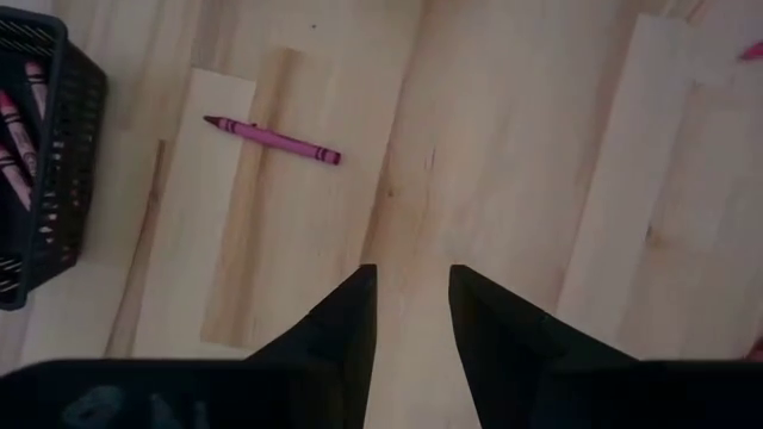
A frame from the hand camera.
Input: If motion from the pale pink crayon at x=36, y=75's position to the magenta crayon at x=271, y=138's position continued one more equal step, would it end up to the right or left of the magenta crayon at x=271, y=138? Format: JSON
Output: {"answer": "right"}
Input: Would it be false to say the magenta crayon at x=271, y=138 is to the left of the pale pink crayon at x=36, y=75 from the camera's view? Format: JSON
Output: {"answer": "yes"}
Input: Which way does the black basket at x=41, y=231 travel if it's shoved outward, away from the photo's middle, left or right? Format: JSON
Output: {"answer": "left"}
